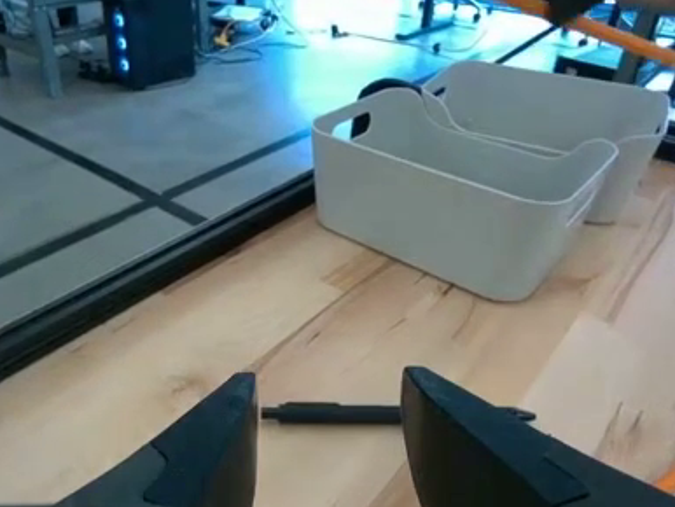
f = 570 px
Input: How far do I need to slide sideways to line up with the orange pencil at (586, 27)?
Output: 13.9 centimeters right
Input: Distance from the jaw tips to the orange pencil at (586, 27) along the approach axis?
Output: ~20.1 centimeters
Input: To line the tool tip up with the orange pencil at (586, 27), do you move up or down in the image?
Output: Up
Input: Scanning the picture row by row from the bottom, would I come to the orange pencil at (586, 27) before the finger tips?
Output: No
